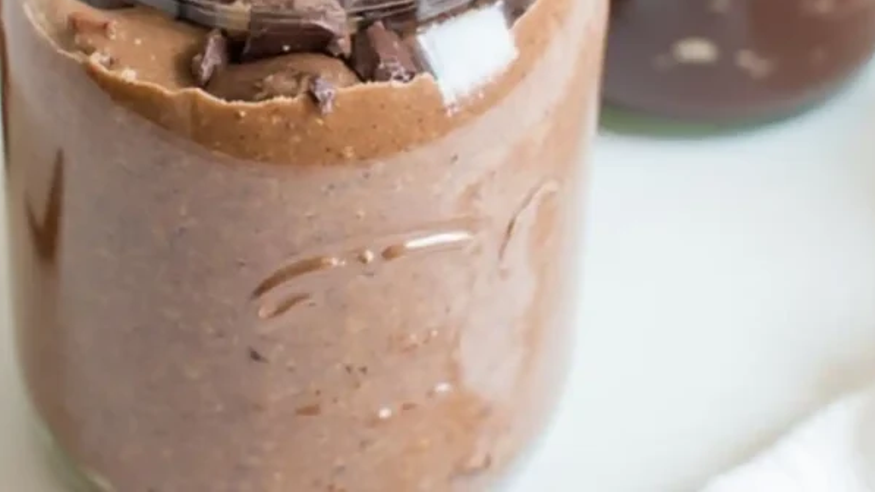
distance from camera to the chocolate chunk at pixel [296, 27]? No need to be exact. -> I'd say 37 centimetres.
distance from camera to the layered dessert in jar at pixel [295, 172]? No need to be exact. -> I'd say 37 centimetres.
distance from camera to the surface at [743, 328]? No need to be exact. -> I'd say 45 centimetres.
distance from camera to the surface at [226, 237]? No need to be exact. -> I'd say 38 centimetres.
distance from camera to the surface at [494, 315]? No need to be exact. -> I'd say 40 centimetres.
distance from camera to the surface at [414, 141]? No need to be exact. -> I'd say 37 centimetres.
